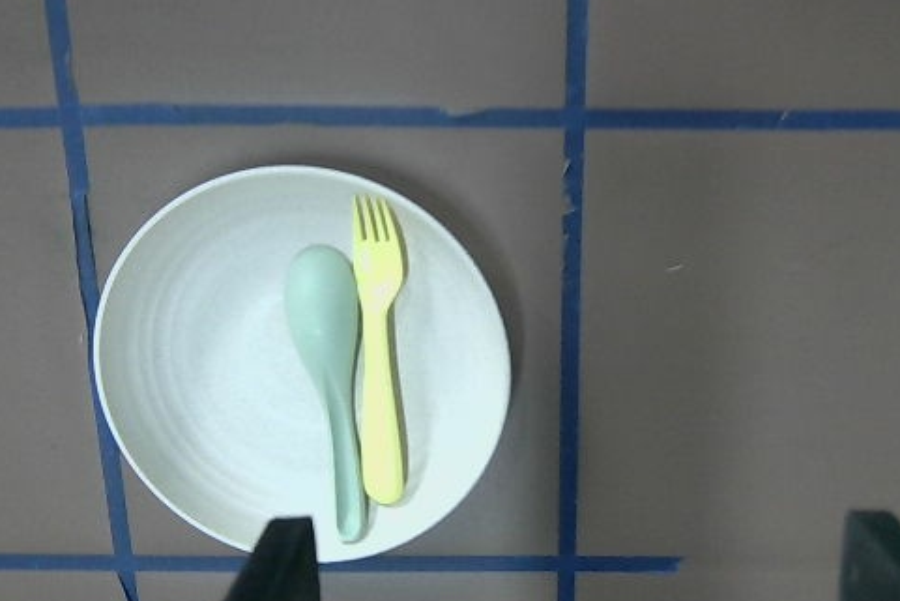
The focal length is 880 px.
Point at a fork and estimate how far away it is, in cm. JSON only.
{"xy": [377, 234], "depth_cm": 41.9}
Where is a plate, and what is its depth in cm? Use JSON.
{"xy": [210, 405], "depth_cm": 44.7}
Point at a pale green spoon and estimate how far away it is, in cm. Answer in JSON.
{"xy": [319, 287], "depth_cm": 42.1}
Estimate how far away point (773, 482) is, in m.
0.463
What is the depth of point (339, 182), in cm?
41.1
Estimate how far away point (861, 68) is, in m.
0.409
